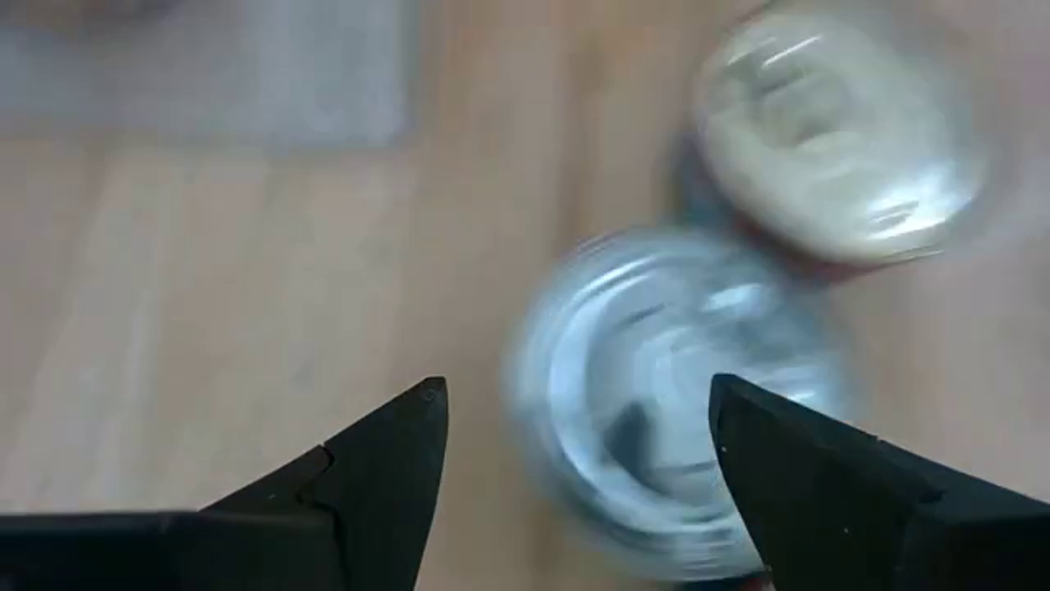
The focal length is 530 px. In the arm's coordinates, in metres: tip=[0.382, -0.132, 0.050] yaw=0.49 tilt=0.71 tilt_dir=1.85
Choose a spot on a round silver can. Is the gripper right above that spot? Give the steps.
Round silver can: pixel (665, 311)
Spot straight below the gripper: (553, 409)
Offset right in the picture ≈ 0.031 m
Offset up in the picture ≈ 0.026 m
Picture right, in the arm's axes = (cos(yaw), sin(yaw)) = (cos(0.49), sin(0.49)) = (0.882, 0.471)
Picture up, in the arm's axes = (-sin(yaw), cos(yaw)) = (-0.471, 0.882)
Move = offset right * picture right + offset up * picture up = 0.031 * (0.882, 0.471) + 0.026 * (-0.471, 0.882) = (0.015, 0.038) m
New position = tip + move = (0.382, -0.132) + (0.015, 0.038) = (0.397, -0.094) m
Distance to move = sqrt(0.015^2 + 0.038^2) = 0.041 m
Lined up (within 0.02 m)? 0.041 >= 0.02, so no
